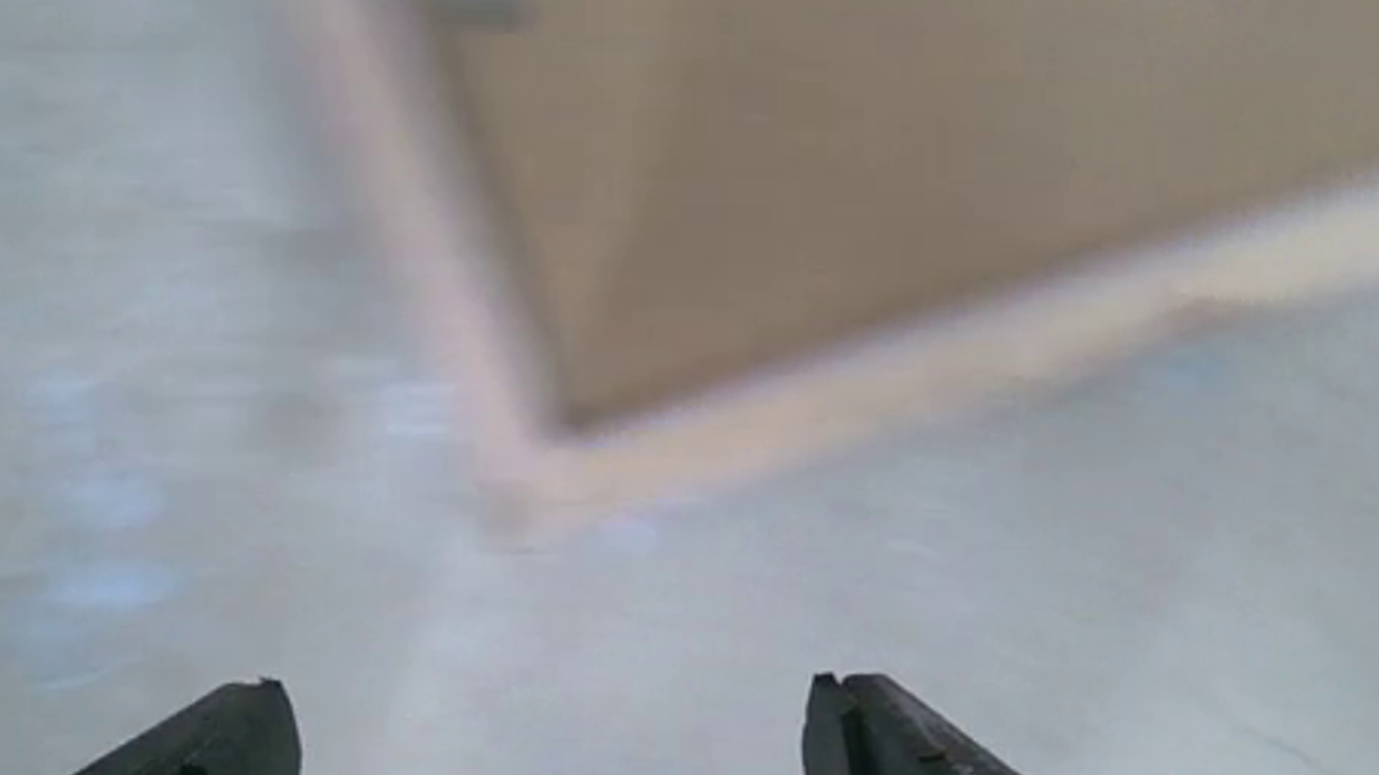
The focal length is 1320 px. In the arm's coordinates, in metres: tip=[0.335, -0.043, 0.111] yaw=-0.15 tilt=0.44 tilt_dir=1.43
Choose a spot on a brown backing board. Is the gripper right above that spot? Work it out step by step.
Brown backing board: pixel (1023, 328)
Spot straight below the gripper: (583, 417)
Gap right in the image: about 0.078 m
Gap up in the image: about 0.017 m
Image right, in the arm's axes = (cos(yaw), sin(yaw)) = (cos(-0.15), sin(-0.15)) = (0.989, -0.149)
Image up, in the arm's axes = (-sin(yaw), cos(yaw)) = (0.149, 0.989)
Move = gap right * image right + gap up * image up = 0.078 * (0.989, -0.149) + 0.017 * (0.149, 0.989) = (0.080, 0.005) m
Target = tip + move = (0.335, -0.043) + (0.080, 0.005) = (0.415, -0.038) m
Length of the move = sqrt(0.080^2 + 0.005^2) = 0.080 m
Lined up (within 0.02 m)? 0.080 >= 0.02, so no
